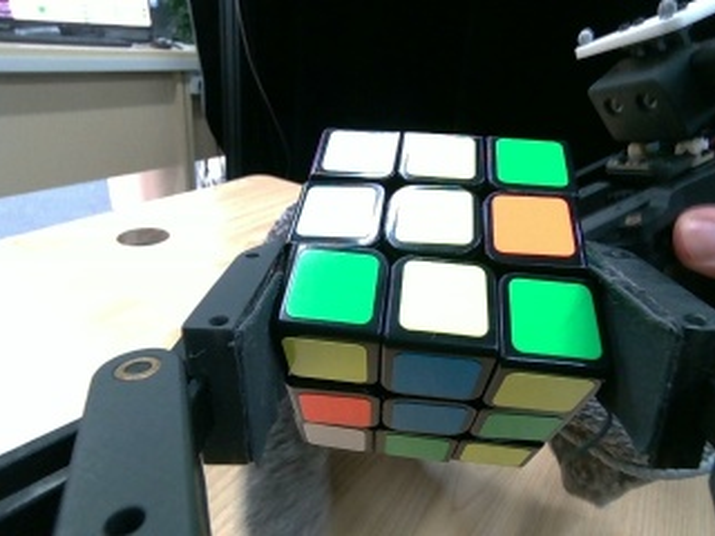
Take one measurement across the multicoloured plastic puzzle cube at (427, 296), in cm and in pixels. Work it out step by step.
Actual size ≈ 5.7 cm
Edges: (287, 288), (597, 307)
Size in pixels = √((597 - 287)² + (307 - 288)²) = 311 px
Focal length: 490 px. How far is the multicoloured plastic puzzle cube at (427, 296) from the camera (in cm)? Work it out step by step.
Distance from the camera = focal length × actual size / size in pixels = 490 × 5.7 / 311 = 9.0 cm
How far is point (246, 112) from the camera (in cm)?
150.8
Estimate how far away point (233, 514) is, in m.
0.220
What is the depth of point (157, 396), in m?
0.064
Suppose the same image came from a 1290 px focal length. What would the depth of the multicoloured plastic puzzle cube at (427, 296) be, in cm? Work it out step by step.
Distance from the camera = focal length × actual size / size in pixels = 1290 × 5.7 / 311 = 23.6 cm
